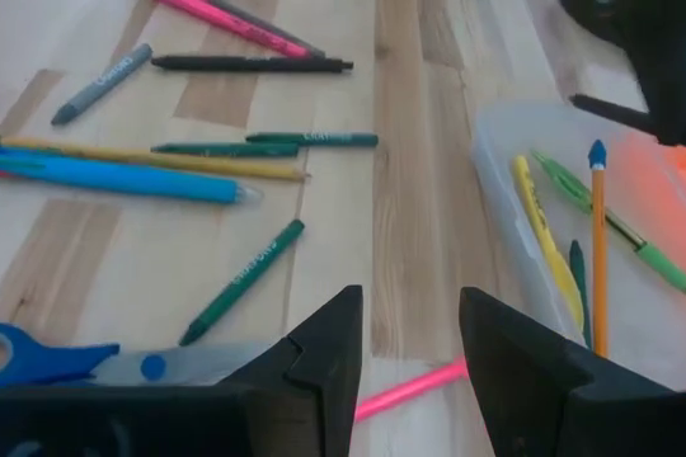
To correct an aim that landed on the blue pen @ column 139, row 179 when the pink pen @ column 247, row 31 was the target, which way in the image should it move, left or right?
right
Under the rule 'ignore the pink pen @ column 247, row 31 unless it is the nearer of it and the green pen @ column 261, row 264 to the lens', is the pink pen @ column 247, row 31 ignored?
yes
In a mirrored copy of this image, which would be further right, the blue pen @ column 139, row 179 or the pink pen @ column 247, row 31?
the blue pen
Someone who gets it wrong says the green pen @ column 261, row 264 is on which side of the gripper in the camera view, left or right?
right
